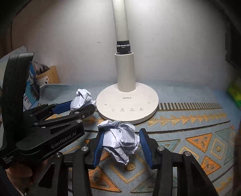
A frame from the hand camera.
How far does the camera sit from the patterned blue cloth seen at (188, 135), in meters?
0.144
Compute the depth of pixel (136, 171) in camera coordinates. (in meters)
0.115
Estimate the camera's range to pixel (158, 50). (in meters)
0.223
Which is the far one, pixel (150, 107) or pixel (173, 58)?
pixel (173, 58)
